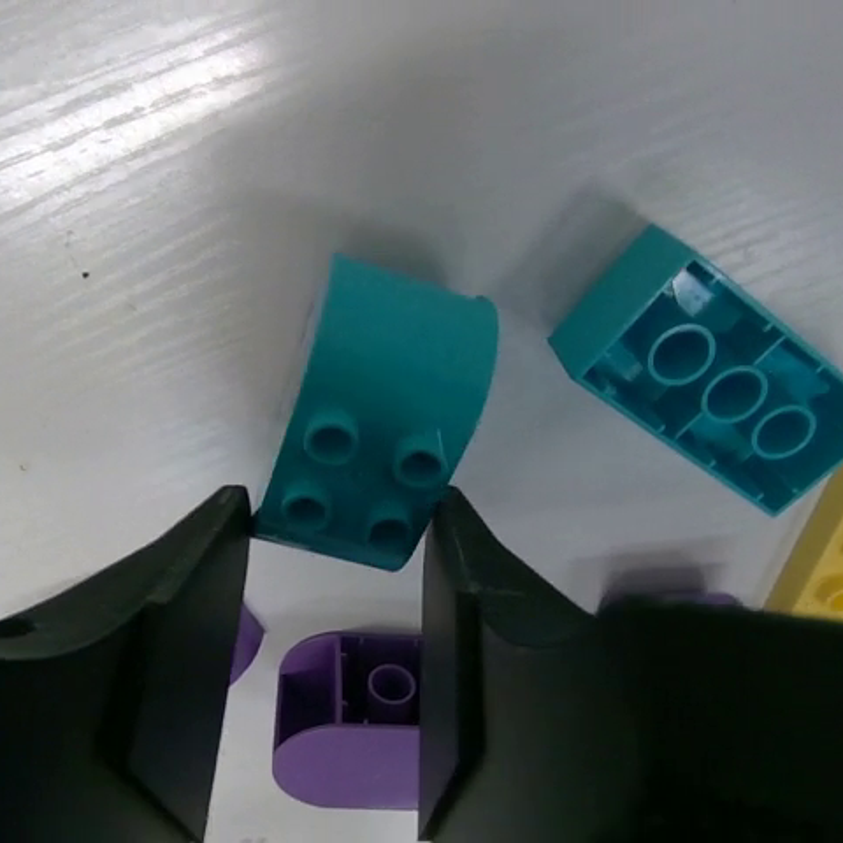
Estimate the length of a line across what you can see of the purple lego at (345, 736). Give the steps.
True span ≈ 4.7 cm
Endpoints: (345, 806), (347, 632)
Span in the image = sqrt((347 - 345)^2 + (806 - 632)^2) = 174 px
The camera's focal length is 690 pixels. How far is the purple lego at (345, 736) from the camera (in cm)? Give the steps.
Depth = focal length * true span / span in the image = 690 * 4.7 / 174 = 18.6 cm
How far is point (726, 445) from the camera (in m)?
0.151
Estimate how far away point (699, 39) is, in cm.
12.4
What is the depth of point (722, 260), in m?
0.145
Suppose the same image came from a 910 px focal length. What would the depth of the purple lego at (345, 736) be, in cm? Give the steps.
Depth = focal length * true span / span in the image = 910 * 4.7 / 174 = 24.6 cm
